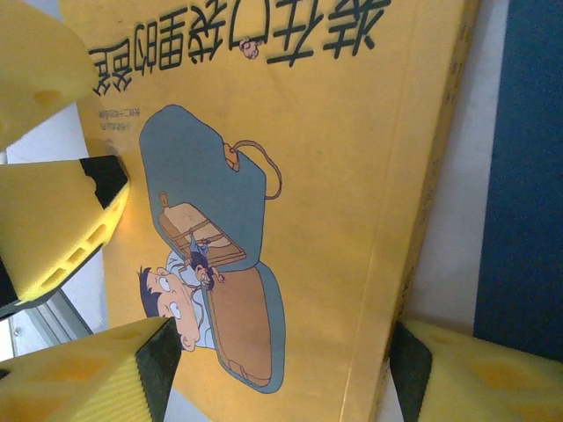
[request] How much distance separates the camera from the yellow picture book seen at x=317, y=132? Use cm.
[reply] 9 cm
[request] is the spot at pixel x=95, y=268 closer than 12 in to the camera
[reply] yes
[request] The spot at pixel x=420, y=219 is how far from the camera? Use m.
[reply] 0.08 m
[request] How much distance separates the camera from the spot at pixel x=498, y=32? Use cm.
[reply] 7 cm
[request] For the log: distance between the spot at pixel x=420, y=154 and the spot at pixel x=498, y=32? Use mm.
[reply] 27 mm
